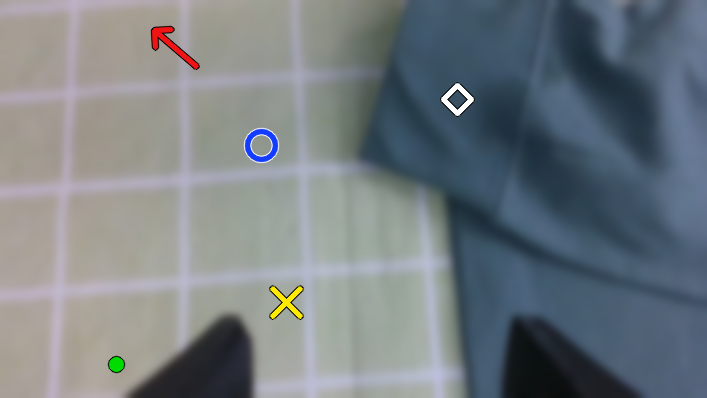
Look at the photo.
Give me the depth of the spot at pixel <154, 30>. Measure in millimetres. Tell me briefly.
About 253 millimeters.
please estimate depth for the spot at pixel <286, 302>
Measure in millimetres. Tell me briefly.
Looks like 220 millimeters.
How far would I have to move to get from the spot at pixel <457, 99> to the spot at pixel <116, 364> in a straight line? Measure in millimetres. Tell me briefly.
Somewhere around 161 millimeters.
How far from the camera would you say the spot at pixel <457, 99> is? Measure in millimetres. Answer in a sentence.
The depth is 231 millimeters.
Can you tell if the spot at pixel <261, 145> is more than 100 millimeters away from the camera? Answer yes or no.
yes
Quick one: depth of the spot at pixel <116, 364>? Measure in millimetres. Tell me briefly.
Roughly 216 millimeters.
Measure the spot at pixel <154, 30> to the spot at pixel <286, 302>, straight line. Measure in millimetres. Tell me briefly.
Estimated: 129 millimeters.
